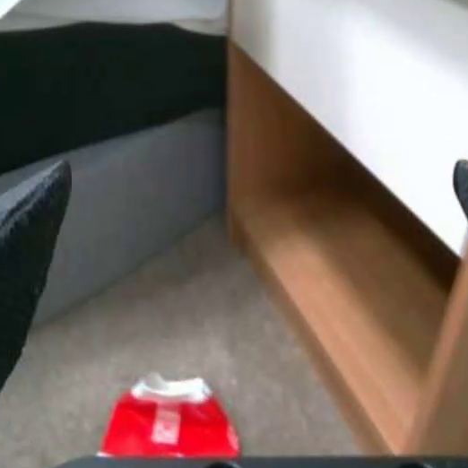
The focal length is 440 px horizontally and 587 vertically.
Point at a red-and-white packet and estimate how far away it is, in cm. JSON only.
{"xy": [164, 418], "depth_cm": 51.8}
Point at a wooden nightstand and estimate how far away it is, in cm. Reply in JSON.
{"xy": [420, 28], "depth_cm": 32.1}
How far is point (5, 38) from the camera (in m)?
0.477
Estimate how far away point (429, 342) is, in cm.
55.4
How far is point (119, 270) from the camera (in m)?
0.694
